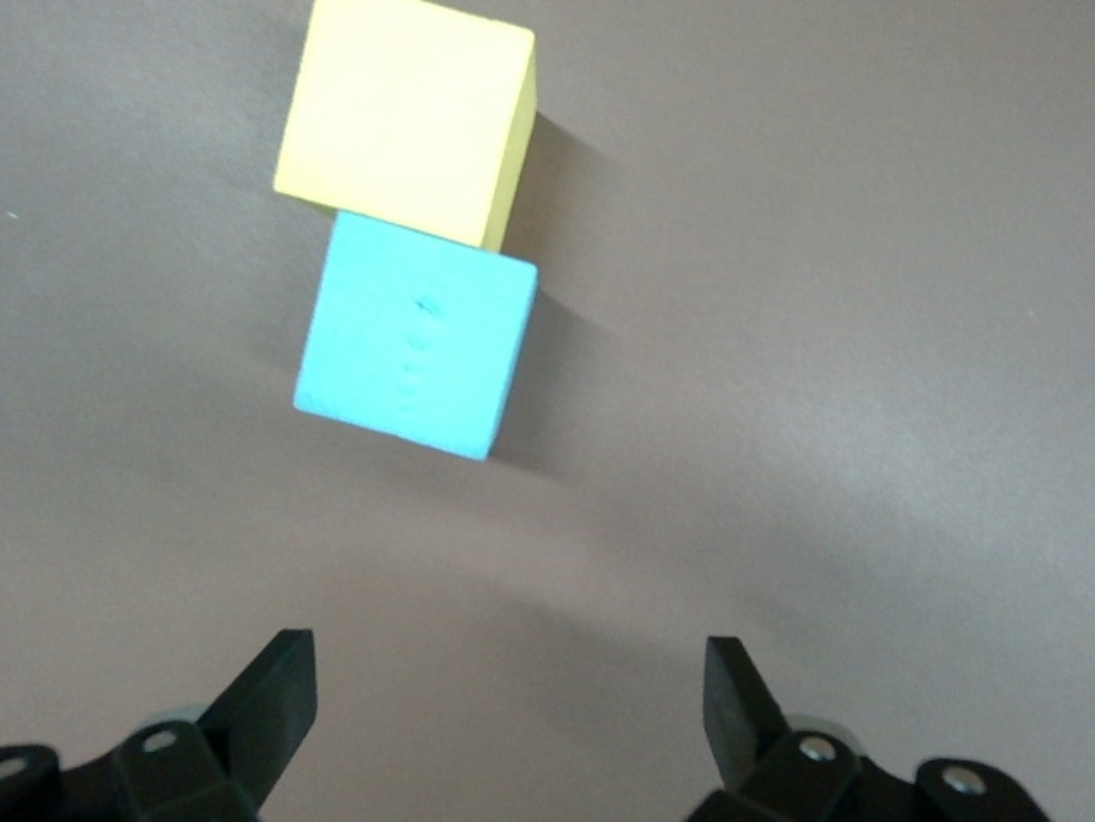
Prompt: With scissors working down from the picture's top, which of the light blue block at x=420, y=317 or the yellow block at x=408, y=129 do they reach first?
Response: The yellow block

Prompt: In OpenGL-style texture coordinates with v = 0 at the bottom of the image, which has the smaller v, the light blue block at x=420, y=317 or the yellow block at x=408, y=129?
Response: The light blue block

